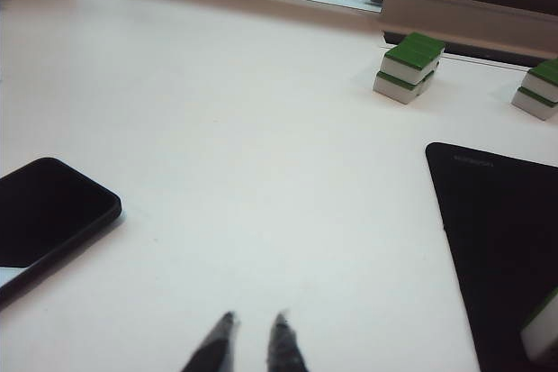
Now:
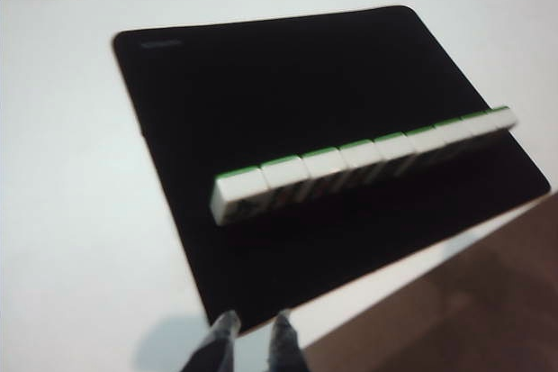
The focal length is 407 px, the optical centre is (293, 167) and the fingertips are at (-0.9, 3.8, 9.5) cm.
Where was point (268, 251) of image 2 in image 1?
out of view
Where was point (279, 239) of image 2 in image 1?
out of view
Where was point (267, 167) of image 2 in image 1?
out of view
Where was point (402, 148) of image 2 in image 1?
out of view
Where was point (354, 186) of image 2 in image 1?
out of view
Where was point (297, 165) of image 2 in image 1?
out of view
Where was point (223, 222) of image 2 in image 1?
[541, 357]
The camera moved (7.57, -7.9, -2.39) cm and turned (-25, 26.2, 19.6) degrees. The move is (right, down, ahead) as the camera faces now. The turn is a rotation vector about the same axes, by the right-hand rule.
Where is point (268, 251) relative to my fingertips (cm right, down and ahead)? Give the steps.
Match in image 1: out of view, so can't triangulate
Depth by eye ≈ 30.2 cm
Right of the camera = (x - centre x) × depth / focal length = (268 - 293) × 30.2 / 407 = -1.9 cm
Down from the camera = (y - centre y) × depth / focal length = (251 - 167) × 30.2 / 407 = 6.2 cm
From the fingertips = (right, down, depth) - fingertips = (-1.9, 6.2, 30.2) - (-0.9, 3.8, 9.5) = (-1.0, 2.4, 20.7) cm
Would the fingertips close on that exact spot? no
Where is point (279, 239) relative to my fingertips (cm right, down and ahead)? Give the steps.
Match in image 1: out of view, so can't triangulate
Depth by eye ≈ 30.9 cm
Right of the camera = (x - centre x) × depth / focal length = (279 - 293) × 30.9 / 407 = -1.1 cm
Down from the camera = (y - centre y) × depth / focal length = (239 - 167) × 30.9 / 407 = 5.5 cm
From the fingertips = (right, down, depth) - fingertips = (-1.1, 5.5, 30.9) - (-0.9, 3.8, 9.5) = (-0.2, 1.7, 21.4) cm
Would the fingertips close on that exact spot? no
